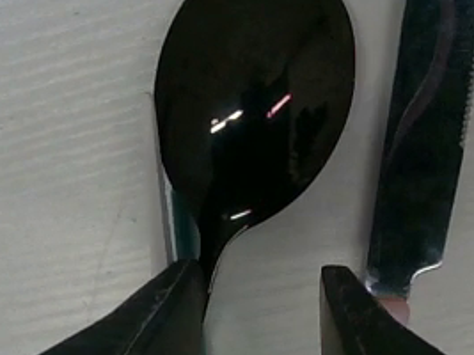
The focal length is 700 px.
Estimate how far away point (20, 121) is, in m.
0.145
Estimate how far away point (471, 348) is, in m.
0.170
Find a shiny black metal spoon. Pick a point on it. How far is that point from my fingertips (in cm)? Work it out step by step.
Where the fingertips would meet: pixel (260, 278), depth ≈ 14.9 cm
Shiny black metal spoon: pixel (254, 80), depth ≈ 12.8 cm
Ahead = object depth - fingertip depth = 12.8 - 14.9 = -2.1 cm
Right of the fingertips ≈ 0.0 cm
Down from the fingertips ≈ -3.9 cm
Straight-line distance = sqrt(ahead^2 + right^2 + down^2) = sqrt((-2.1)^2 + 0.0^2 + (-3.9)^2) = 4.4 cm
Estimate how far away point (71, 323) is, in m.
0.164
